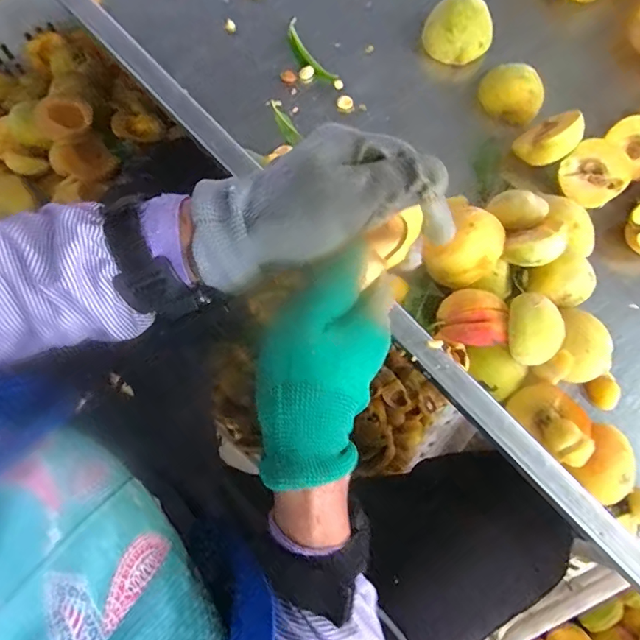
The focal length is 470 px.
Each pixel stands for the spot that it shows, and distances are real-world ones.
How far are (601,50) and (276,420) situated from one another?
550 mm

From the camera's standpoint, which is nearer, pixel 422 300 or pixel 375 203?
pixel 375 203

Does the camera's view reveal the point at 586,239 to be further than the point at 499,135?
No

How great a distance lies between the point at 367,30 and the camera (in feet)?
1.605

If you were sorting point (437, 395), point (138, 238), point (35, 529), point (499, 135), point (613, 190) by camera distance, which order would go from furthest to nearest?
point (437, 395) → point (499, 135) → point (613, 190) → point (138, 238) → point (35, 529)

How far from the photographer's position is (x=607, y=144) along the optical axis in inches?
16.73

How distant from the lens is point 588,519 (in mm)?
328

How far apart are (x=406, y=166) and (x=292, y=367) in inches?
4.67

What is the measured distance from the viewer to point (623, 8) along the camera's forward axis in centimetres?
50.4

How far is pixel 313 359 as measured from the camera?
23.9cm

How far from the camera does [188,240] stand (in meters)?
0.254

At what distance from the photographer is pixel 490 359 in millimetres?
384

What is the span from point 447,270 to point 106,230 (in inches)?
10.20

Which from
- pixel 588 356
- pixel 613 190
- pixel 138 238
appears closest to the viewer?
pixel 138 238

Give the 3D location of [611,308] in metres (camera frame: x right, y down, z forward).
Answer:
(0.267, -0.011, 0.430)

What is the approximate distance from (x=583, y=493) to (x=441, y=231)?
0.712 ft

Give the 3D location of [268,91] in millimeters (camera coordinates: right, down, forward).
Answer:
(-52, -230, 472)

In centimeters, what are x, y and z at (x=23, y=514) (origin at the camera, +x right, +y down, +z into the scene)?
(-12.8, 8.4, 20.4)

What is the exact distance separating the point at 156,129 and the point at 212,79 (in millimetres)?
131

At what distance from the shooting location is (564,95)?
1.688 feet

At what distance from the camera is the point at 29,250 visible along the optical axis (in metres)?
0.256

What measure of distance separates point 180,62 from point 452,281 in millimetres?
342

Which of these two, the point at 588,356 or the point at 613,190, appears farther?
the point at 613,190
